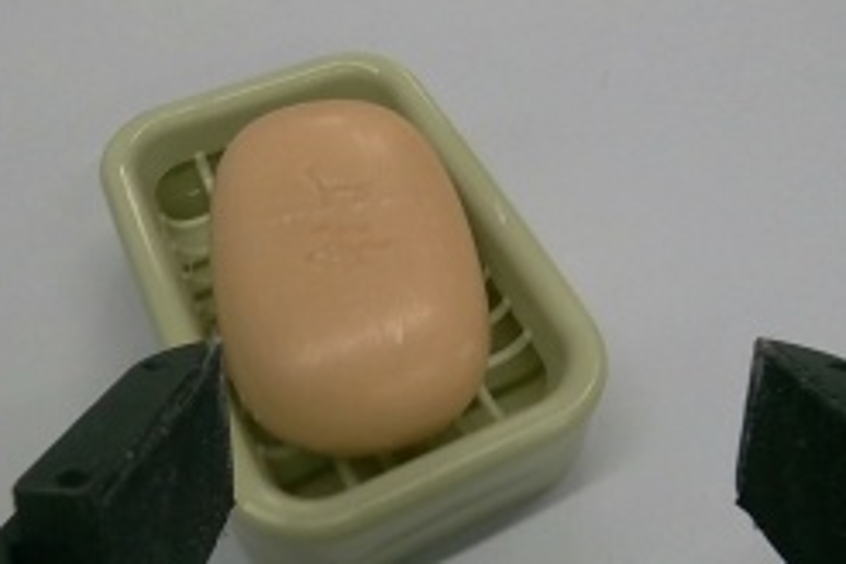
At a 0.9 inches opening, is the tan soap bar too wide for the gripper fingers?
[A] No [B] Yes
B
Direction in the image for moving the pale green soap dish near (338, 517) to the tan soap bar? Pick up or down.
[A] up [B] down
A
